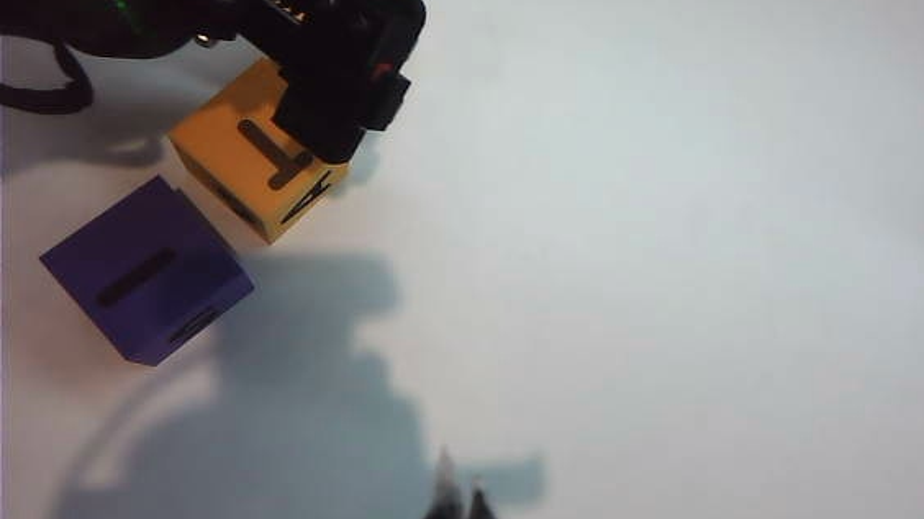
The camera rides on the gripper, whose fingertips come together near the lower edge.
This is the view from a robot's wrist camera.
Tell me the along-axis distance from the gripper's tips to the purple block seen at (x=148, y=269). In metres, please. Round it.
0.17 m more.

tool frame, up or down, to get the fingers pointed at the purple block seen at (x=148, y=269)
Move the gripper down.

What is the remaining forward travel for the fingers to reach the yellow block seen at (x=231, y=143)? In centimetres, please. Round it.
Something like 21 cm.

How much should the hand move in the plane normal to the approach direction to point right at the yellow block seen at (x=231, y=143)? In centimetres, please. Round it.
Go 12 cm to the left and 5 cm down.

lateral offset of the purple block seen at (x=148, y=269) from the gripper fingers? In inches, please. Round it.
It comes to 6 in to the left.

